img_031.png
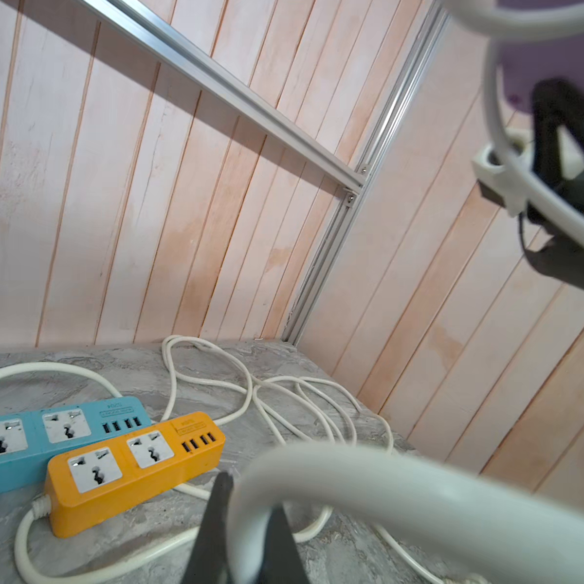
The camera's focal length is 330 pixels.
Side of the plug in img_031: left.
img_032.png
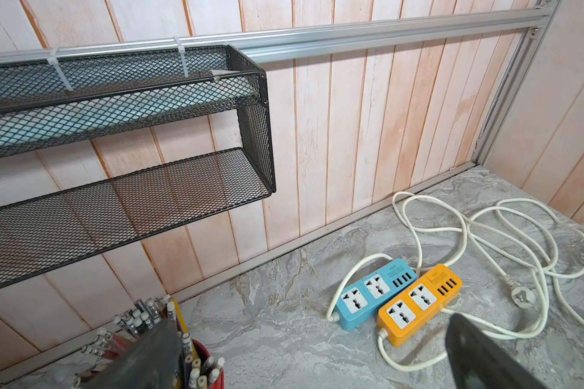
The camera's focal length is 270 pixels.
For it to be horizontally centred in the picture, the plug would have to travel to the left.
